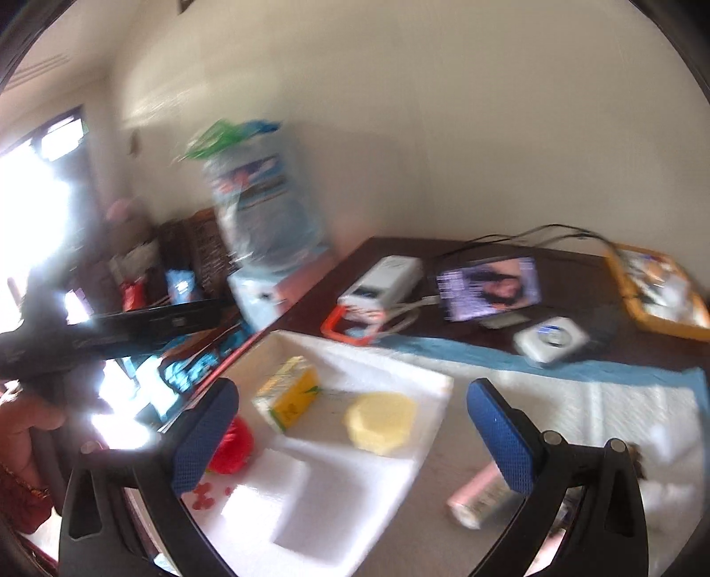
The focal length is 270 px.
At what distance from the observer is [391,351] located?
35.7 centimetres

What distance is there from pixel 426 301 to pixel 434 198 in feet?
1.282

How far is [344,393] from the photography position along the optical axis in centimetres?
30.9

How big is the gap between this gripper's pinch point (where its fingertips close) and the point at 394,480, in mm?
153

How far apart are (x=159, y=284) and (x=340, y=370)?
1.574 metres

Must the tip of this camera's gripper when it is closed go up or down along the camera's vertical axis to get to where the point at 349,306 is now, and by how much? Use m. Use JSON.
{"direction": "up", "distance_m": 0.026}

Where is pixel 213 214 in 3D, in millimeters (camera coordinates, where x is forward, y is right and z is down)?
(1084, -628, -390)

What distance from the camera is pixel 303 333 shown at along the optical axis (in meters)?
0.434

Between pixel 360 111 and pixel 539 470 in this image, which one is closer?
pixel 539 470

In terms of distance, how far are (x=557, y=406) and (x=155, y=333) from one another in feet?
1.152

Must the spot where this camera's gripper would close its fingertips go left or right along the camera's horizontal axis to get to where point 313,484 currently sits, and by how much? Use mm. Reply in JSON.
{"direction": "left", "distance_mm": 38}

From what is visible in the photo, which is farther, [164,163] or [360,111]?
[164,163]

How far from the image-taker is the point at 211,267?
121.9 centimetres

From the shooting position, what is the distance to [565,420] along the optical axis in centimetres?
19.9

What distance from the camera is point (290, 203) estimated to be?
0.706 m

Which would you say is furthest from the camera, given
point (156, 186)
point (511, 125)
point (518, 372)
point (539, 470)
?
point (156, 186)

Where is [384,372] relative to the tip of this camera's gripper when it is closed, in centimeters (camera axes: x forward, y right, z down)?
(17.2, 3.6, 4.5)

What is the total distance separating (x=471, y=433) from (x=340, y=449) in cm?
13.2

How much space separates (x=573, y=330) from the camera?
0.907 ft

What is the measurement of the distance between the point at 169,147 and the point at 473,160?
1.516m

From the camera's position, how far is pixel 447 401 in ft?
0.898

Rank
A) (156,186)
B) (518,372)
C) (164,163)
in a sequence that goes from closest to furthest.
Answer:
(518,372), (164,163), (156,186)

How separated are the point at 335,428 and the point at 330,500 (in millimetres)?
83

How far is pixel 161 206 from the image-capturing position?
58.54 inches

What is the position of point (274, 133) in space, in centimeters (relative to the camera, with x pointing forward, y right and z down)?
(65.7, -22.5, -47.6)

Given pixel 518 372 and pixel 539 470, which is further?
pixel 518 372

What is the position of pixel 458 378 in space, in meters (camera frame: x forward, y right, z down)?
(0.293, 0.123, 0.091)
